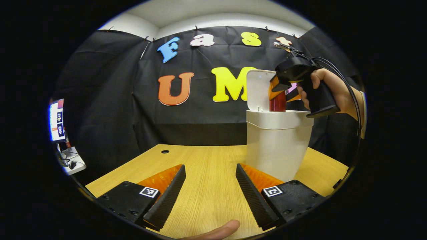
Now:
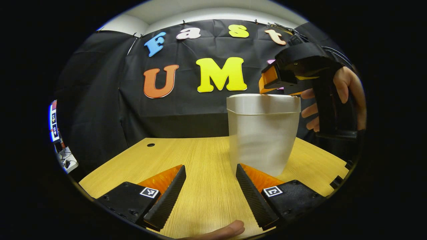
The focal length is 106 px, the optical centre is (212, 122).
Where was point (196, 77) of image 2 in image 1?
[211, 86]
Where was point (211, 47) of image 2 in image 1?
[226, 56]
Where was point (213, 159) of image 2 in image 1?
[230, 167]
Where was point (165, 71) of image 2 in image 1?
[180, 79]
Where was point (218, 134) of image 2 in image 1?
[234, 143]
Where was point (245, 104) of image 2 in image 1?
[268, 120]
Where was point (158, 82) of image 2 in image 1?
[173, 90]
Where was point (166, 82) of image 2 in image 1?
[181, 90]
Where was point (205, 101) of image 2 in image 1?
[220, 110]
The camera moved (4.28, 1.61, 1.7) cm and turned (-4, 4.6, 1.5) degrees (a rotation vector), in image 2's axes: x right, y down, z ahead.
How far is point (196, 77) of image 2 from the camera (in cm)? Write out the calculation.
In image 1: (211, 86)
Lens distortion: too large to triangulate
Estimated depth ≈ 65.5 cm
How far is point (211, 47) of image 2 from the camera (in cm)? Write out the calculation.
In image 1: (226, 56)
Lens distortion: too large to triangulate
Estimated depth ≈ 61.3 cm
